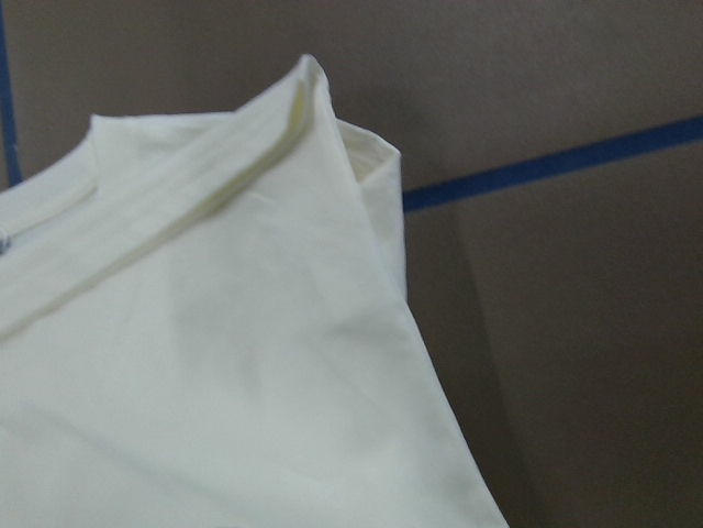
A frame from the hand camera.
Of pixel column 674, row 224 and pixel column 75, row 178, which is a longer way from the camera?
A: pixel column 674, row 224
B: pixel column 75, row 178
B

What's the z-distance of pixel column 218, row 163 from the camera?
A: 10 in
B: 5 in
A

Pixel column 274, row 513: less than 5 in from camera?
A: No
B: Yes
A

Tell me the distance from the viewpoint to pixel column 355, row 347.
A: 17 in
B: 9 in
B

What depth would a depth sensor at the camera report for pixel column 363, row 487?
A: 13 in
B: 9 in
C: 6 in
B

